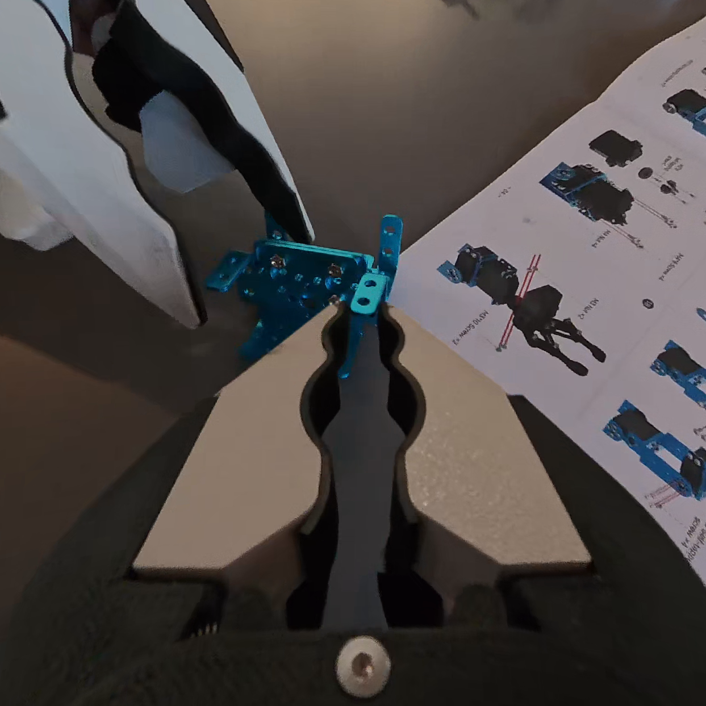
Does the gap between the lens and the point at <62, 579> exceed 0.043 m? Yes.
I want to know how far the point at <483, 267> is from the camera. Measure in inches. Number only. 8.1
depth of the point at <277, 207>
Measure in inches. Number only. 7.0
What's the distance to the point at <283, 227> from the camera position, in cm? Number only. 18.3
